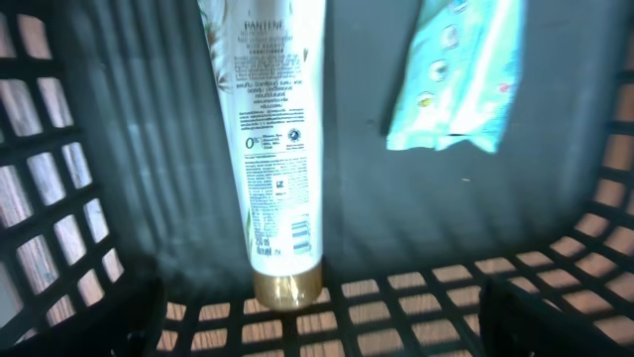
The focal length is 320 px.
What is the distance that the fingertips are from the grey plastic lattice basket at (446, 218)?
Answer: 0.193 m.
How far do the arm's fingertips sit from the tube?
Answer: 0.147 m.
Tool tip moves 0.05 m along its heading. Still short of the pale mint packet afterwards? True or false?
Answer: True.
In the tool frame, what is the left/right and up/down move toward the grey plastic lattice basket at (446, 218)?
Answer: Right 0.103 m / down 0.069 m.
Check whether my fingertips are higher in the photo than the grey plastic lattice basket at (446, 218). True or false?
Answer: False.
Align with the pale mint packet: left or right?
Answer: Right.
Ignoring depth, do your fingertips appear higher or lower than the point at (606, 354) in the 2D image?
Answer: Higher.
